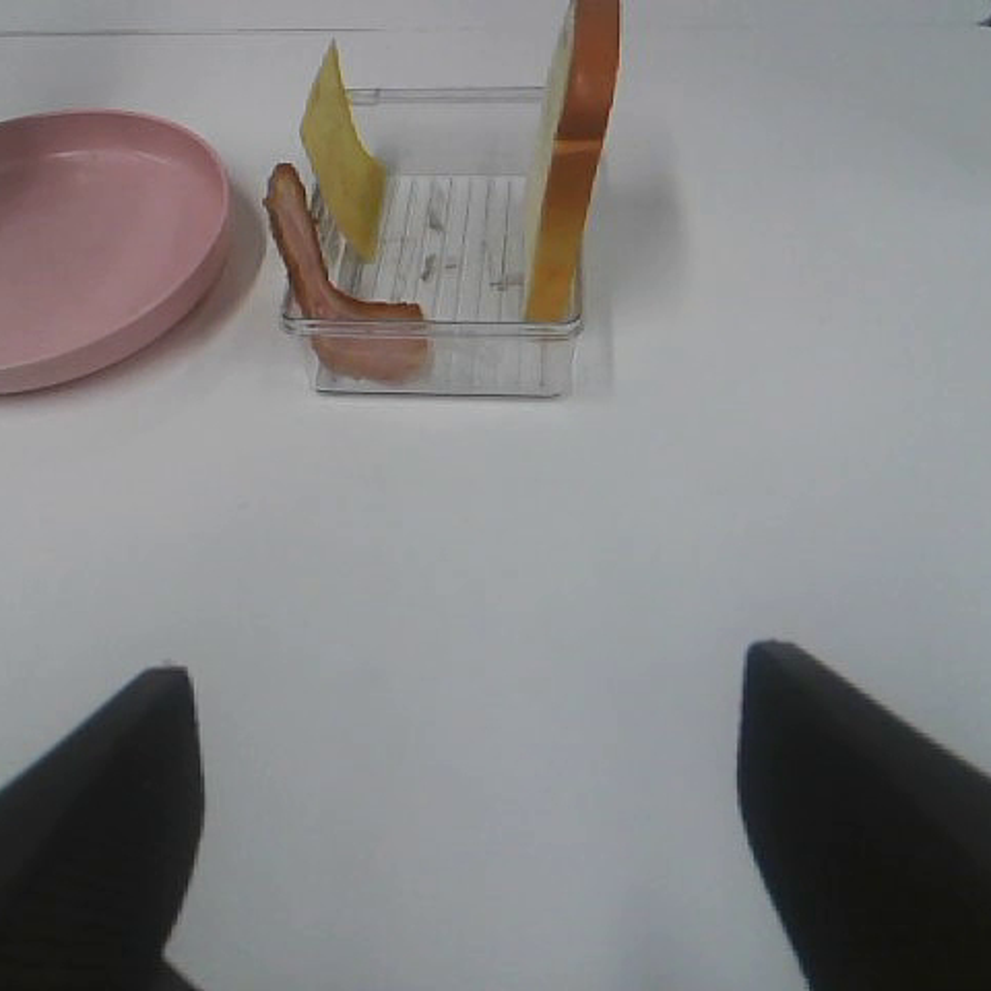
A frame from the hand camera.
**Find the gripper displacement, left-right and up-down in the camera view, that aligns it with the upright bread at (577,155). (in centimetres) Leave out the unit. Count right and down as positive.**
(+5.4, -4.2)

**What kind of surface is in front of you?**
There is a plain white, flat surface in front of you.

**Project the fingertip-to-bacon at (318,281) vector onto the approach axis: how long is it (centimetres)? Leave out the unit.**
36.7

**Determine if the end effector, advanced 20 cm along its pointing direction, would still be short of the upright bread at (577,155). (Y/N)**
Y

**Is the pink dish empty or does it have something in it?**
It looks empty

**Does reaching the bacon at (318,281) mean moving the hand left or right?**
left

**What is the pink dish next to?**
The pink dish is next to a clear container holding food items.

